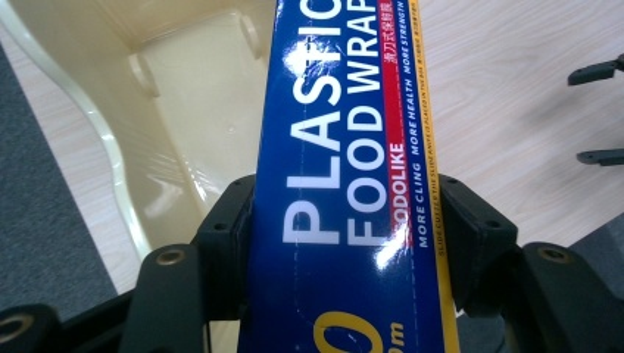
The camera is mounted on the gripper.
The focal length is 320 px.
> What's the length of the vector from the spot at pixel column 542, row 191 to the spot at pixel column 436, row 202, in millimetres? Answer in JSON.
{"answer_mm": 422}
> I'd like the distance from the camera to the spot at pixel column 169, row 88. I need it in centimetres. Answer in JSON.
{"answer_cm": 37.5}
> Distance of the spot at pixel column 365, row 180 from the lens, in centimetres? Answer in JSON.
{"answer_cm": 9.0}
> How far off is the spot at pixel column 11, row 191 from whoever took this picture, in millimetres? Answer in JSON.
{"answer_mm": 982}
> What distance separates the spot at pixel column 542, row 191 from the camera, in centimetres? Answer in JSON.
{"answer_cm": 41.5}
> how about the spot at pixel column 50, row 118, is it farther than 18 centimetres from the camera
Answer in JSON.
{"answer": true}
